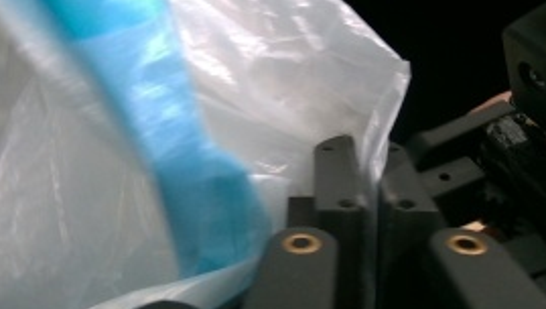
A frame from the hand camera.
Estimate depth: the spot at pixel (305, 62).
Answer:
15 centimetres.
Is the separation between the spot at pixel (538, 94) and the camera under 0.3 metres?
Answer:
Yes.
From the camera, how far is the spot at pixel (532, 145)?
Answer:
13 centimetres.
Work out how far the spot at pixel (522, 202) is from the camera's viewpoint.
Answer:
13 centimetres.
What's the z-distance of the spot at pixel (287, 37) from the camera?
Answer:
15 centimetres.
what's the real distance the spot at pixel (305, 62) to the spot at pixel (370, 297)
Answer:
8 centimetres.
